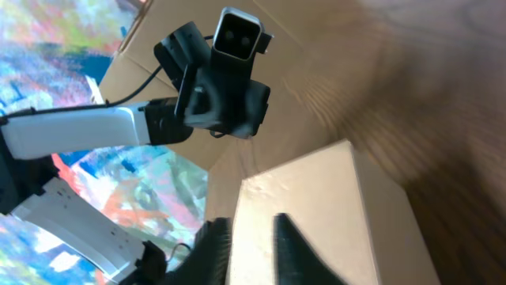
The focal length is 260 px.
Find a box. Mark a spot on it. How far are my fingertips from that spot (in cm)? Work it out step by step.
Where the fingertips would meet: at (250, 235), depth ~ 9.5 cm
Box: at (345, 203), depth ~ 20.5 cm
Ahead = object depth - fingertip depth = 20.5 - 9.5 = 11.0 cm
Right of the fingertips ~ 7.6 cm
Down from the fingertips ~ 1.5 cm
Straight-line distance = sqrt(ahead**2 + right**2 + down**2) = sqrt(11.0**2 + 7.6**2 + 1.5**2) = 13.5 cm
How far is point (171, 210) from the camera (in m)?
1.102
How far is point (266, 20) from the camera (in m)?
0.819
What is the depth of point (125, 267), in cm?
42.9
